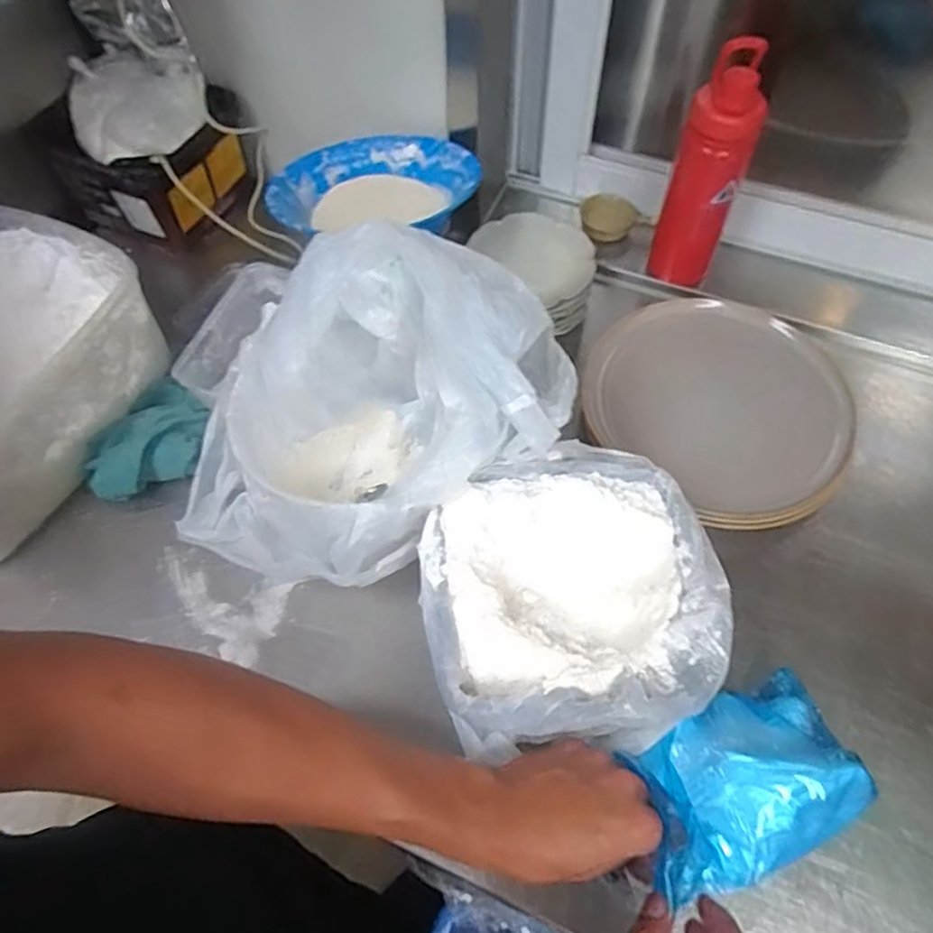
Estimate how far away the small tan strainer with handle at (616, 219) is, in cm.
82.8
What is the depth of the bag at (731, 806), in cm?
47.3
